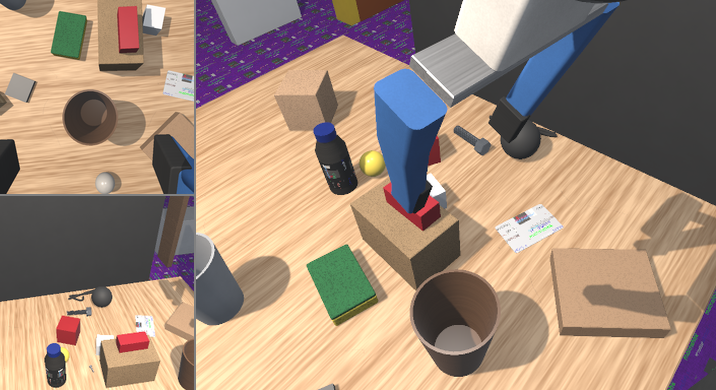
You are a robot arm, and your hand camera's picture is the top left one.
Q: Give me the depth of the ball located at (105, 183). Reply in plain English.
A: 0.365 m or so.
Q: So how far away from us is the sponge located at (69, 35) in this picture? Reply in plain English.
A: Close to 0.385 m.
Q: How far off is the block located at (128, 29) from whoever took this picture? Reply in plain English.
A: About 0.294 m from the camera.
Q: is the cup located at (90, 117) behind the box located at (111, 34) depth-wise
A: Yes.
